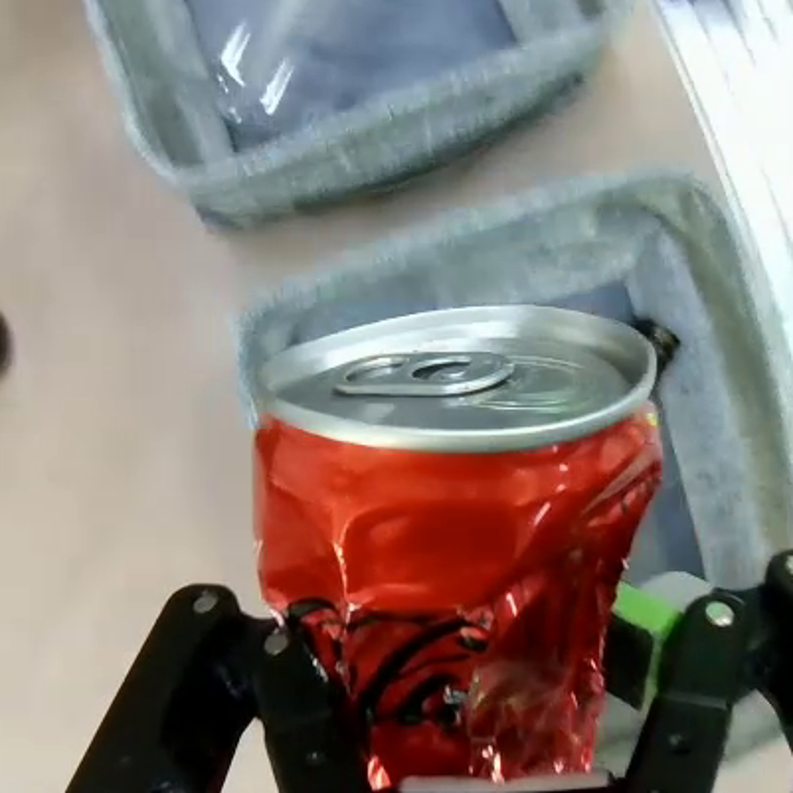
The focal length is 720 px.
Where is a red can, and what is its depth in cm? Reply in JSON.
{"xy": [459, 461], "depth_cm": 9.7}
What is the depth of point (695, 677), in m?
0.085
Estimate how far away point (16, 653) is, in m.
0.399
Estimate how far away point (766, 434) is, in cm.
29.7
